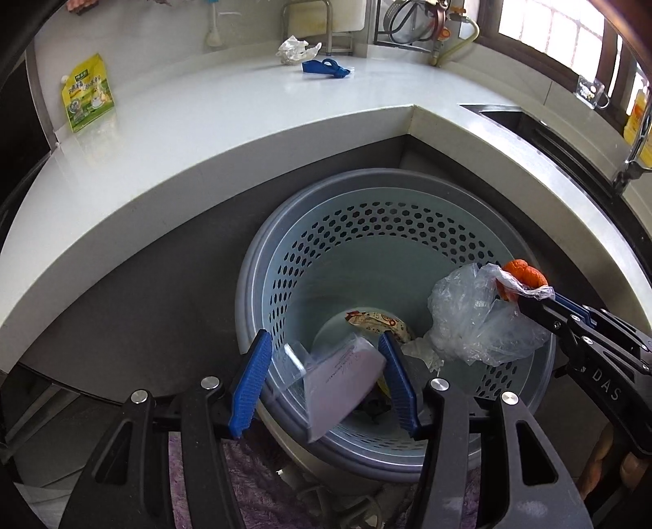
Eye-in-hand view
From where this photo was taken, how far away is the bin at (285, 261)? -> approximately 21.9cm
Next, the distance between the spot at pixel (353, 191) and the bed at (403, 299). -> bed not visible
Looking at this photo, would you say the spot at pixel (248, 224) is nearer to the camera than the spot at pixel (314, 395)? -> no
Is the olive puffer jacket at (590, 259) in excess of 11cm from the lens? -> no olive puffer jacket in view
